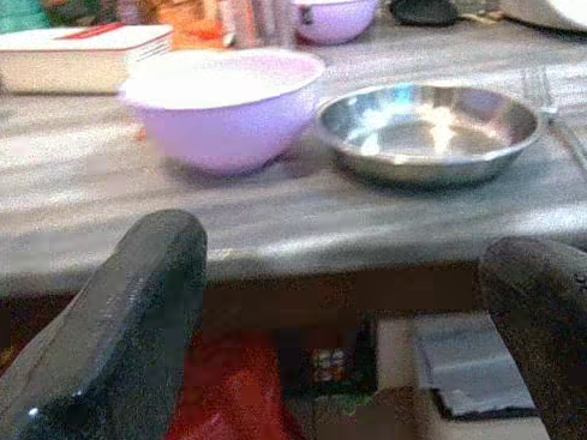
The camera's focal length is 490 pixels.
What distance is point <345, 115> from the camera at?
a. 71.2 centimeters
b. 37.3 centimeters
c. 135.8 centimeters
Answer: b
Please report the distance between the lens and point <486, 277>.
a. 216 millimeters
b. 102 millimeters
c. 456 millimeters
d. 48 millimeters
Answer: b
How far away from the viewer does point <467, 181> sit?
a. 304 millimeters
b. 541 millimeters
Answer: a
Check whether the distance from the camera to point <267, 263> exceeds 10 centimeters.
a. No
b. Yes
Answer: b
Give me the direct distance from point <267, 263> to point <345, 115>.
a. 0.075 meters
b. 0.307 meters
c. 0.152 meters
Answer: c
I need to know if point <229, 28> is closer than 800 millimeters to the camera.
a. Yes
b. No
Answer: a
